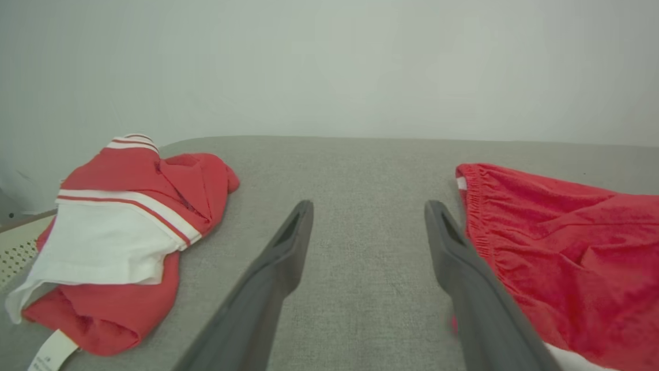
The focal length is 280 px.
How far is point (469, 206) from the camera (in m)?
0.276
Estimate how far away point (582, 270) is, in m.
0.200
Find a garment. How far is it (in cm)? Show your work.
Location: (141, 201)
Opposite edges: (71, 337), (163, 159)
Size in the image = sqrt((163 - 71)^2 + (337 - 159)^2) = 200 px
Real size ≈ 16.8 cm
Depth = focal length * real size / size in the image = 280 * 16.8 / 200 = 23.5 cm
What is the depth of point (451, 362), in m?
0.186
